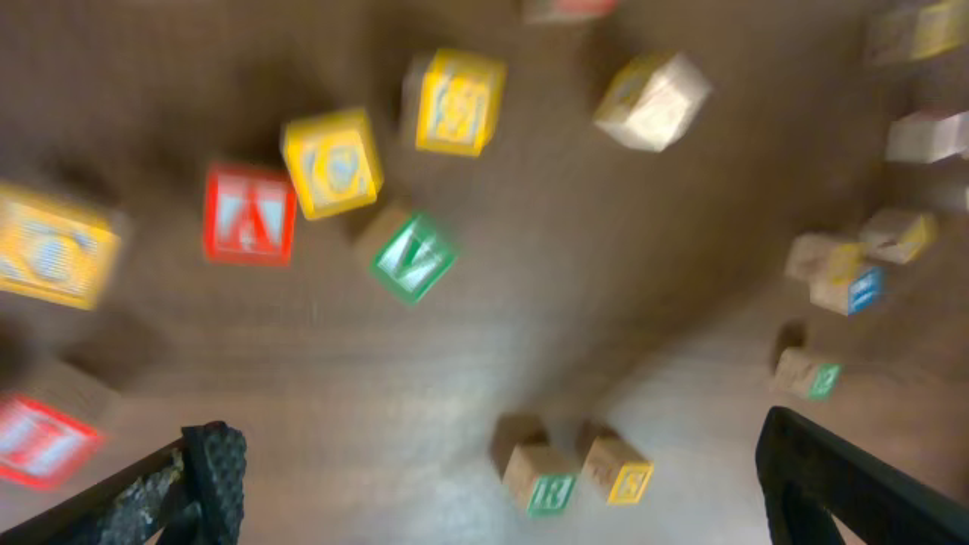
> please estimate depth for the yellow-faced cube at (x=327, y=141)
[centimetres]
About 18.4cm.
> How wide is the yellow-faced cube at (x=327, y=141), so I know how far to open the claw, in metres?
About 0.033m.
